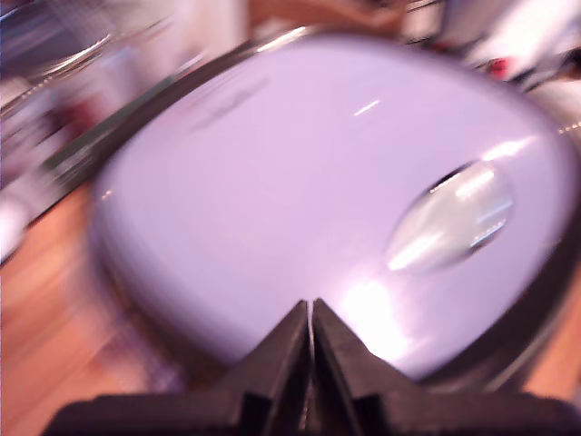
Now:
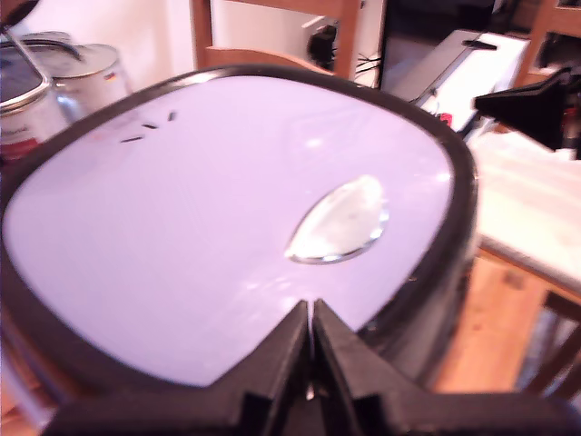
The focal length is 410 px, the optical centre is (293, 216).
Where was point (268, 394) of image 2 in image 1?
on the gripper
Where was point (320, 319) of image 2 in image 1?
on the gripper
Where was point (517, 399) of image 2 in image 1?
on the gripper
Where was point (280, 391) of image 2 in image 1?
on the gripper
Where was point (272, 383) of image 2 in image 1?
on the gripper
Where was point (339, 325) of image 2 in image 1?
on the gripper
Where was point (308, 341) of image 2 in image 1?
on the gripper
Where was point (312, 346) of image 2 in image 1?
on the gripper
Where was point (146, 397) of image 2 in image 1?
on the gripper
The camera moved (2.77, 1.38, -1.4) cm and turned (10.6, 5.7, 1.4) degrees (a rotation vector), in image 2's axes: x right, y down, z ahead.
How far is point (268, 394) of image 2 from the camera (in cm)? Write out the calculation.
In image 1: it moves with the camera, so can't triangulate
Estimated depth ≈ 7.8 cm
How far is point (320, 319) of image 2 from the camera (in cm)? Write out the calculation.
In image 1: it moves with the camera, so can't triangulate
Estimated depth ≈ 11.4 cm
